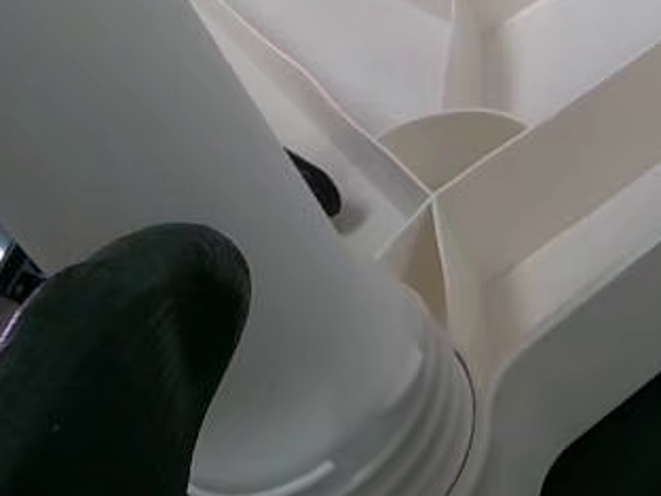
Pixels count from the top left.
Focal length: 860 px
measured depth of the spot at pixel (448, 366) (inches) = 6
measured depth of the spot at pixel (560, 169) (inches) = 6
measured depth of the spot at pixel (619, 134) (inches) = 6
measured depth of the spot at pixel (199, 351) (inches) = 4
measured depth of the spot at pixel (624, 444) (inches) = 6
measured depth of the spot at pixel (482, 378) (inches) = 6
